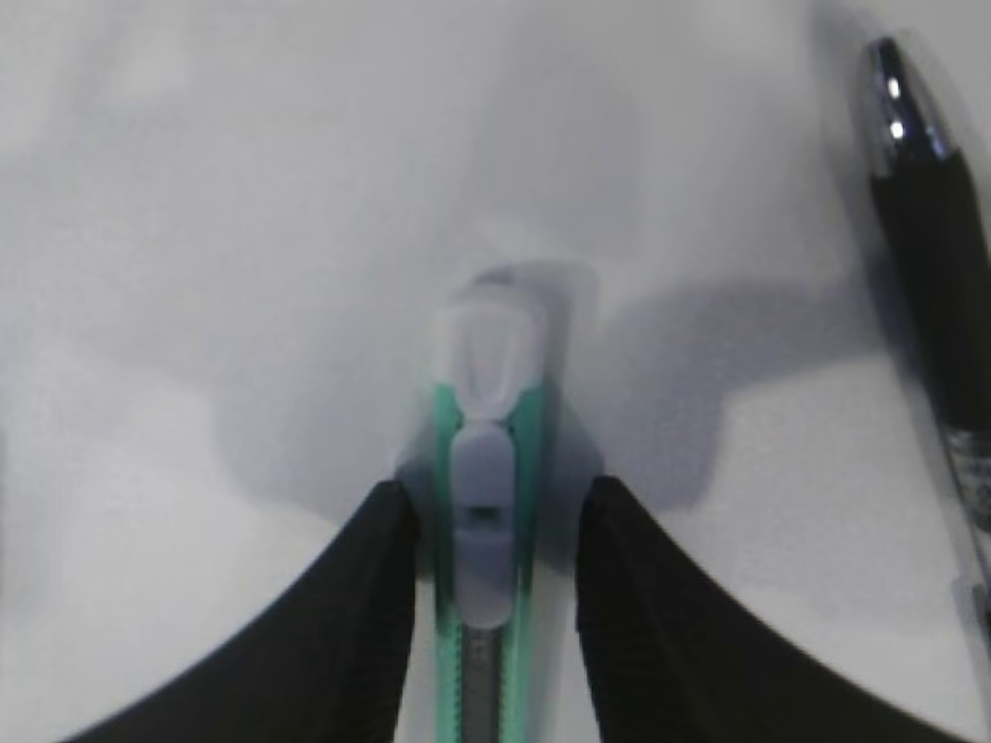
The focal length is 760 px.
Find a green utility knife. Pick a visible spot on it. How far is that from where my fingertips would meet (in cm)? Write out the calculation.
Where the fingertips would meet: at (491, 502), depth ≈ 12.1 cm
Green utility knife: at (493, 325), depth ≈ 10.4 cm
Forward = object depth - fingertip depth = 10.4 - 12.1 = -1.7 cm
Right of the fingertips ≈ 0.0 cm
Down from the fingertips ≈ -2.8 cm
Straight-line distance = √(forward² + right² + down²) = √((-1.7)² + 0.0² + (-2.8)²) = 3.3 cm
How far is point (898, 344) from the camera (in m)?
0.110
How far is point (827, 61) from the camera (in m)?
0.099
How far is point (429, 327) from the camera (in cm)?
11.2
